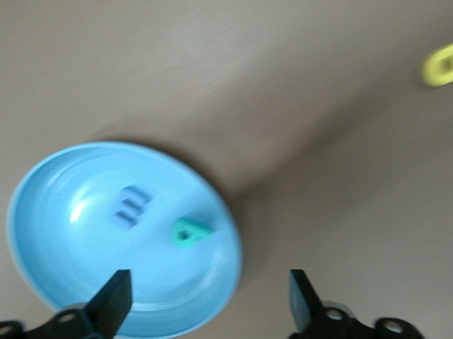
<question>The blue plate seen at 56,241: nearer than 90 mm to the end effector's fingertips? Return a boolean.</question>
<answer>false</answer>
